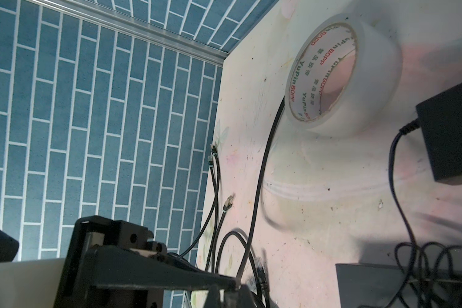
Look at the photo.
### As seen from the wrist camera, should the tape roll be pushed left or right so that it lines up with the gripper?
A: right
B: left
B

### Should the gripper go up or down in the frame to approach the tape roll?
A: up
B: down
A

